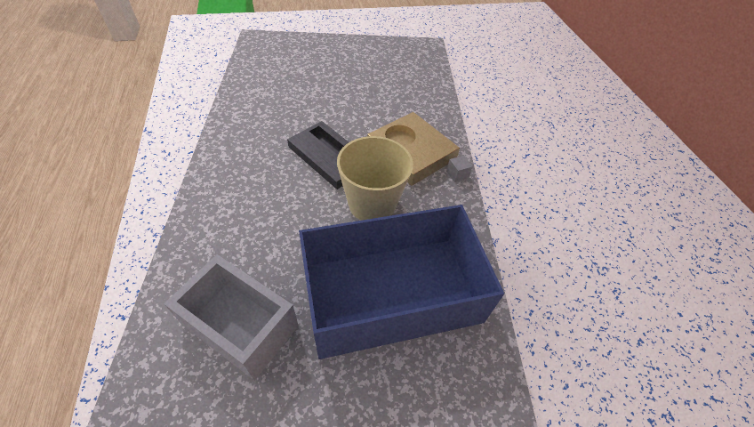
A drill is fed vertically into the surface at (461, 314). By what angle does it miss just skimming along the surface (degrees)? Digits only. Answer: 0
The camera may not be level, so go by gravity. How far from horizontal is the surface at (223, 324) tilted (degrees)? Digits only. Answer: 0
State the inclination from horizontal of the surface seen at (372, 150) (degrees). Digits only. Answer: 80
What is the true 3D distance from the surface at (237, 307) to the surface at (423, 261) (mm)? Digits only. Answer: 205
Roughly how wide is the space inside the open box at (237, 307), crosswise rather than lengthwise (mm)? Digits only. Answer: 48
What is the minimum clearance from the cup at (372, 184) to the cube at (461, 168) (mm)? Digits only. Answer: 84
